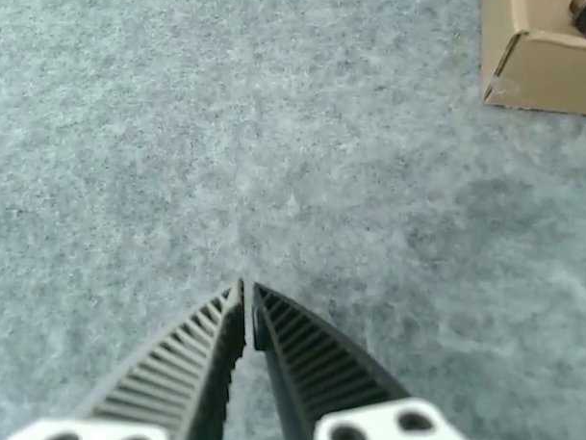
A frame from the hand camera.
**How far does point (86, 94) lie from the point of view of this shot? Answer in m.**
0.211 metres.

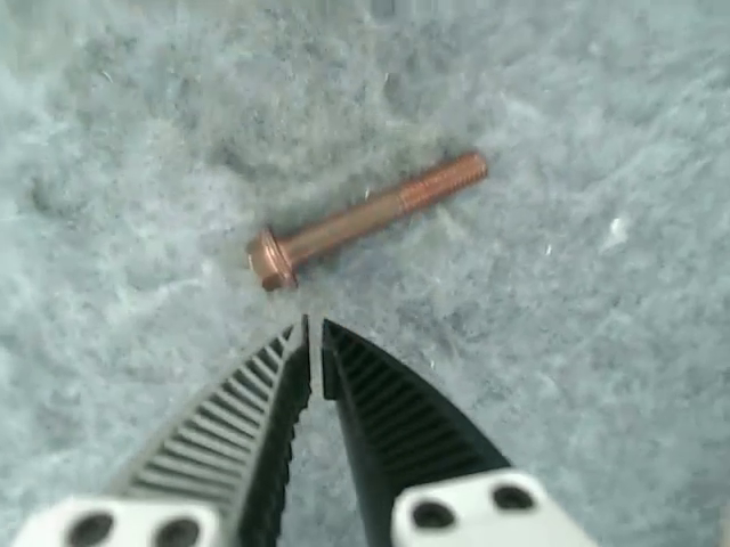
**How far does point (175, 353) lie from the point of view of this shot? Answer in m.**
0.159 metres.

